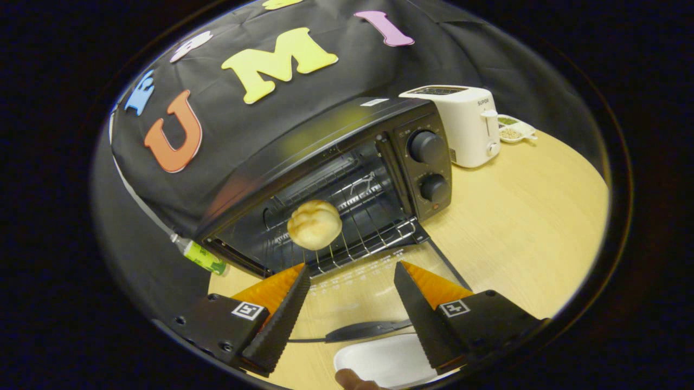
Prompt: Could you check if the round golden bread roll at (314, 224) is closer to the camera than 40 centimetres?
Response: Yes.

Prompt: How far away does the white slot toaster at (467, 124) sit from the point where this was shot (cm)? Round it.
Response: About 21 centimetres.

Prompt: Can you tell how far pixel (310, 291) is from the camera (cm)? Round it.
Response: About 24 centimetres.

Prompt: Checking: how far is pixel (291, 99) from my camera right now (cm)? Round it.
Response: About 44 centimetres.

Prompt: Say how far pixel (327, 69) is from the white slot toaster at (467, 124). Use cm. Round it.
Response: About 48 centimetres.

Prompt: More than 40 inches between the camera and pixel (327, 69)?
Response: No.

